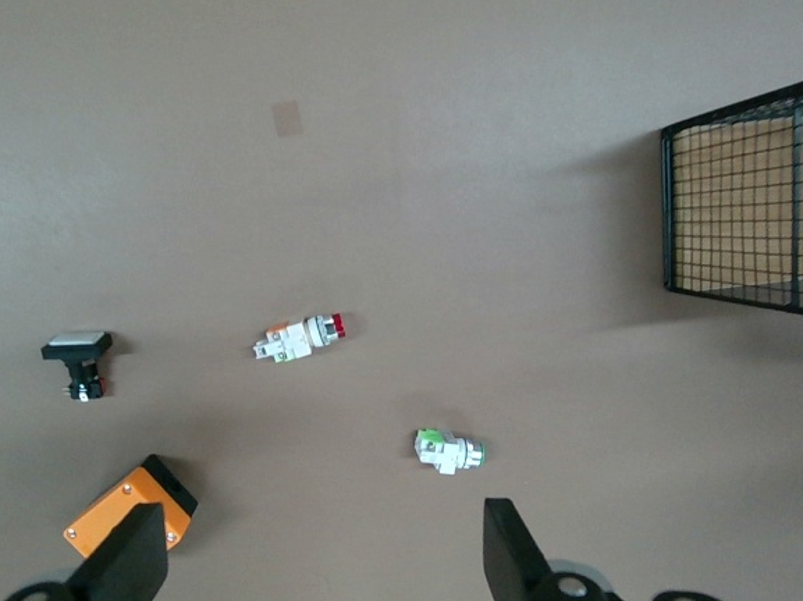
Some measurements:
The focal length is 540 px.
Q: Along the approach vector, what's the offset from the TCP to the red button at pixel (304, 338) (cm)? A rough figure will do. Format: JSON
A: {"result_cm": 32}
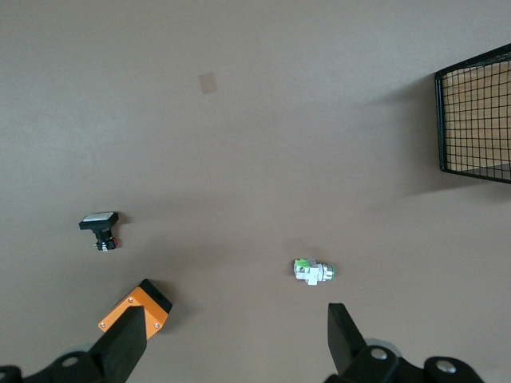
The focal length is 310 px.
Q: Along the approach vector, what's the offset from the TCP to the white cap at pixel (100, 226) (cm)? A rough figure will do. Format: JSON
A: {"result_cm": 32}
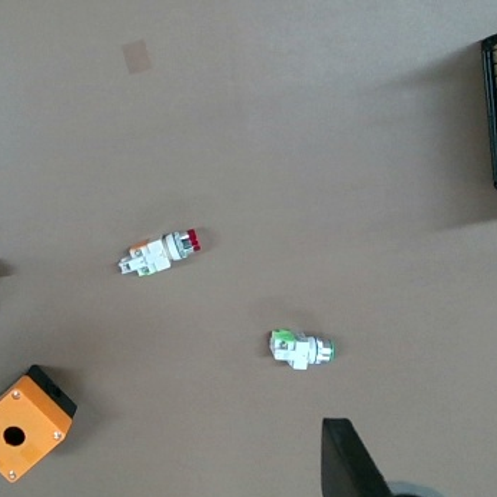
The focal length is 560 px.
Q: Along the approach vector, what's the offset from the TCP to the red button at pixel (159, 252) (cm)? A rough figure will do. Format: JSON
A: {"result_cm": 39}
